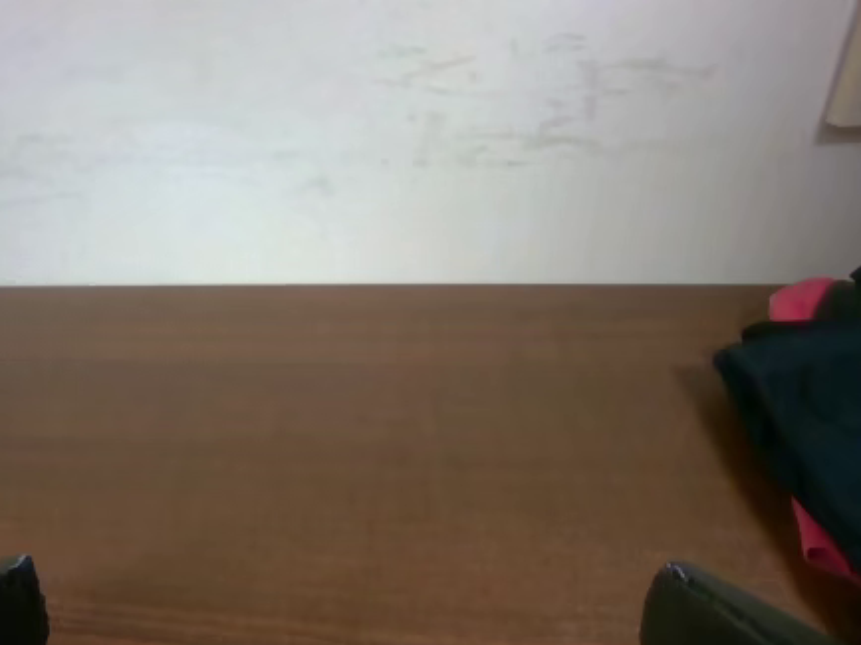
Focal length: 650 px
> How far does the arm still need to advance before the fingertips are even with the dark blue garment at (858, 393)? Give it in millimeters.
258 mm
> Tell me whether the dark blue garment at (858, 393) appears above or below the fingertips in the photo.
Above
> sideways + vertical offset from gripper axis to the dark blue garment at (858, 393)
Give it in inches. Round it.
Right by 12 in / down by 4 in
